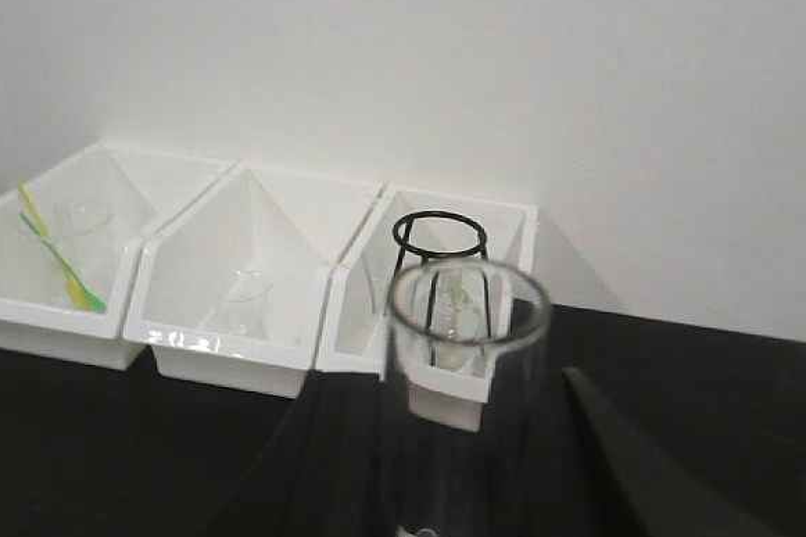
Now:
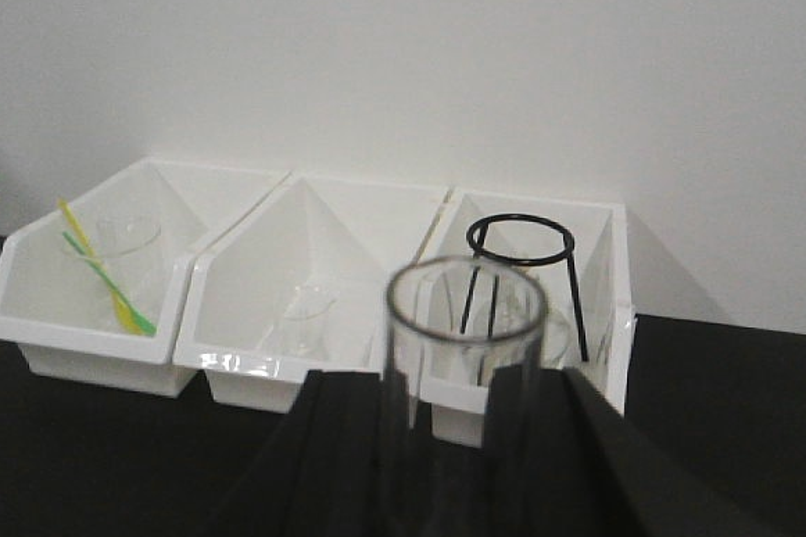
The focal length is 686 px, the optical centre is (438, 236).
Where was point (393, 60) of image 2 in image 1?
[334, 66]
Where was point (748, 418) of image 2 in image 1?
[630, 395]
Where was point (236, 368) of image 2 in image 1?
[181, 344]
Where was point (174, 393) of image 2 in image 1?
[122, 366]
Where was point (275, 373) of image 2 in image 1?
[216, 349]
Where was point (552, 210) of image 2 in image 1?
[474, 208]
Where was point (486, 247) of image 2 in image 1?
[410, 241]
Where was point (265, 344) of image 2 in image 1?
[208, 323]
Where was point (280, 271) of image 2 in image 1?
[224, 255]
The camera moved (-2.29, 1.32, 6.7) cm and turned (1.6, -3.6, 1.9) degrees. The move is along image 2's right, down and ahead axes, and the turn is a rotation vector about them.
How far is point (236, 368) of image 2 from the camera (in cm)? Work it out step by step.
In image 1: (181, 344)
Lens distortion: small
With the camera's turn undone = (181, 344) rotated by (-1.6, 3.6, -1.9) degrees = (232, 369)
Shift in x = 232 − 236 = -4 px, too small to triangulate
Estimated depth ≈ 48.3 cm
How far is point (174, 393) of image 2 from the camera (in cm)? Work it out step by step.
In image 1: (122, 366)
Lens distortion: small
With the camera's turn undone = (122, 366) rotated by (-1.6, 3.6, -1.9) degrees = (176, 392)
Shift in x = 176 − 174 = 2 px, too small to triangulate
Estimated depth ≈ 53.6 cm
